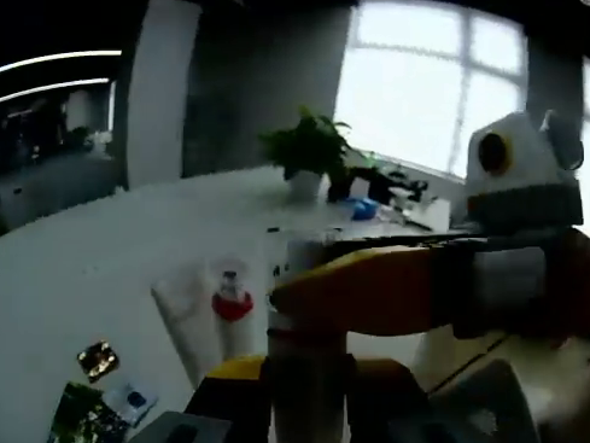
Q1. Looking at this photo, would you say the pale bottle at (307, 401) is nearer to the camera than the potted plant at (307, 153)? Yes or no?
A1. yes

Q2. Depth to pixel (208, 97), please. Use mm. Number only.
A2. 2824

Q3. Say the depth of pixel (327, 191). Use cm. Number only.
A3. 111.7

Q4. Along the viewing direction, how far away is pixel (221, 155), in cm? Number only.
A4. 299.6

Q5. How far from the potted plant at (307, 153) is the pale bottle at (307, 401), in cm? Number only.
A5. 93.2

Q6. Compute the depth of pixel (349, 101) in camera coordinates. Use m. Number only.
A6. 2.203

